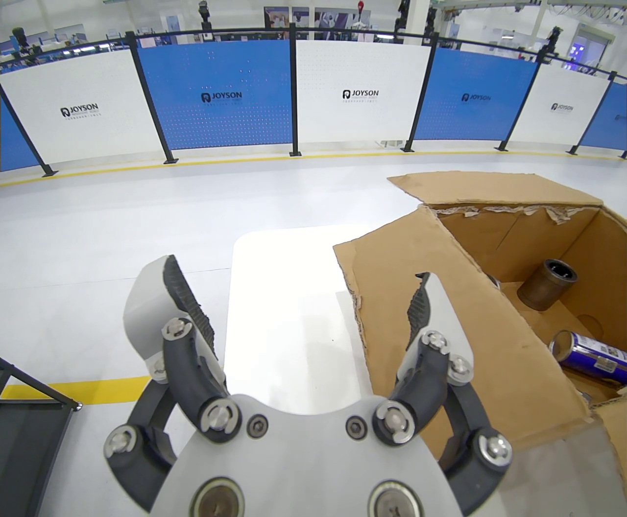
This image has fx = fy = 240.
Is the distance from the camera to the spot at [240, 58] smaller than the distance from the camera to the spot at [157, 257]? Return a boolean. False
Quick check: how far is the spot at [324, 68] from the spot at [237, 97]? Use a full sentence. The distance of the spot at [324, 68] from the spot at [237, 97] is about 3.0ft.
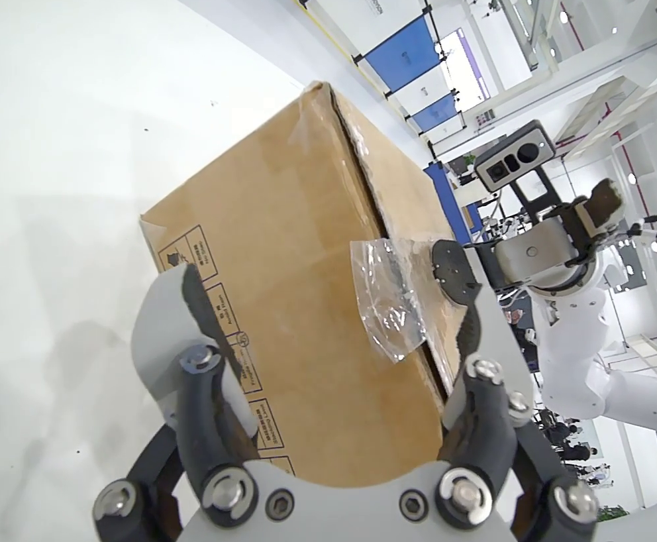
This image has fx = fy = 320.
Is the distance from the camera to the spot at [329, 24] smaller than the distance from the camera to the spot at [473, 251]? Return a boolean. False
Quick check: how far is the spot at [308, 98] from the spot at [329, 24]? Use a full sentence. The distance of the spot at [308, 98] from the spot at [329, 24] is about 14.9ft.
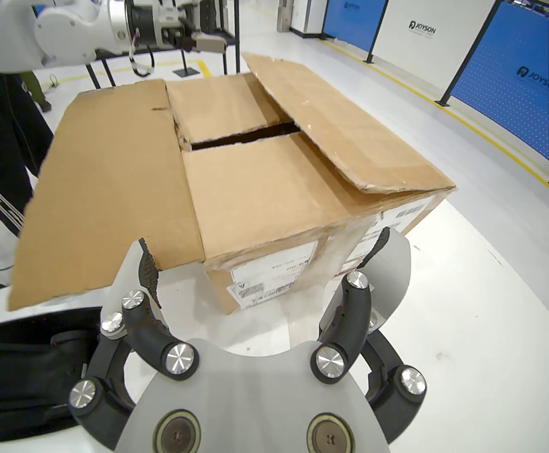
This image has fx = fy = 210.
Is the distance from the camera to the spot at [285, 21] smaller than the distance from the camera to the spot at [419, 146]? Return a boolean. False
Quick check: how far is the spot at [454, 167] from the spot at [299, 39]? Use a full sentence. The distance of the spot at [454, 167] from the spot at [299, 39] is about 11.4ft.
